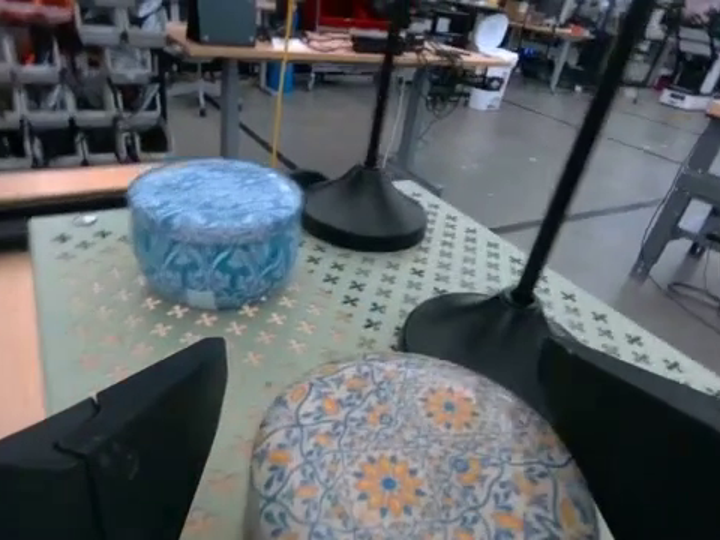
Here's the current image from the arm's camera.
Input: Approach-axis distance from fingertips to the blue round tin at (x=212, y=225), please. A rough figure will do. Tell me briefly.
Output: The axial distance from the jaws to the blue round tin at (x=212, y=225) is 6 cm.
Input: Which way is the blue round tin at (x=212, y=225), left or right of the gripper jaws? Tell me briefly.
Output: Relative to the gripper, the blue round tin at (x=212, y=225) is on the left.
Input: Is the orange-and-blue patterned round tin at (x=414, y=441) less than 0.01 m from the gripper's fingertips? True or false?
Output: False.
